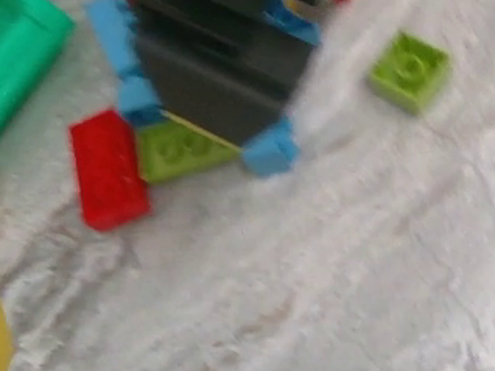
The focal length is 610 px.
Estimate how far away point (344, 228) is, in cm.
31.1
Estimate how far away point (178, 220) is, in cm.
33.6
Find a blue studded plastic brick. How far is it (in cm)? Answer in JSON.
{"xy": [111, 16], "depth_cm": 37.6}
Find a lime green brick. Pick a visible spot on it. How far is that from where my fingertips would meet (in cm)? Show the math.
Where the fingertips would meet: pixel (308, 329), depth: about 9.3 cm
Lime green brick: pixel (408, 75), depth: about 31.6 cm
Forward = object depth - fingertip depth = 31.6 - 9.3 = 22.3 cm
Right of the fingertips: about 5.5 cm
Down from the fingertips: about -4.7 cm
Straight-line distance = sqrt(forward^2 + right^2 + down^2) = sqrt(22.3^2 + 5.5^2 + (-4.7)^2) = 23.4 cm
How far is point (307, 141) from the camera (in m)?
0.339
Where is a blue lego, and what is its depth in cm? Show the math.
Location: (270, 153)
Edge pixels: (249, 168), (293, 139)
Size in pixels = sqrt((293 - 249)^2 + (168 - 139)^2) = 53 px
Physical size: about 2.8 cm
Distance from the camera = focal length * physical size / size in pixels = 610 * 2.8 / 53 = 32.2 cm
